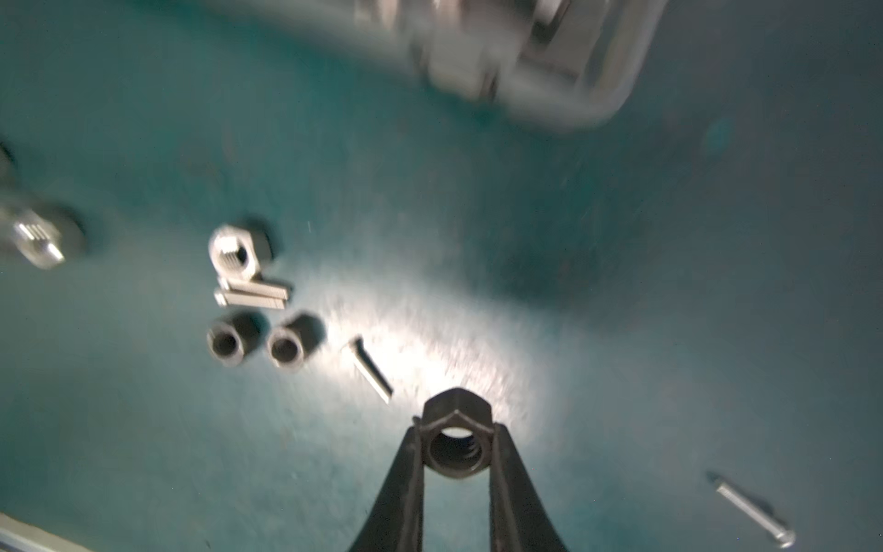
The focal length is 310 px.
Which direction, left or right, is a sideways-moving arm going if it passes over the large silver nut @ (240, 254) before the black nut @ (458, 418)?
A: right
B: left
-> A
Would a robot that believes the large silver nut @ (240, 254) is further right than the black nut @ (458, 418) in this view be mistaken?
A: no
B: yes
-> B
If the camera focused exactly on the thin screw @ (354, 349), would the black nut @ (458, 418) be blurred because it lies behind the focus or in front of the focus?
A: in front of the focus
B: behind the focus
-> A
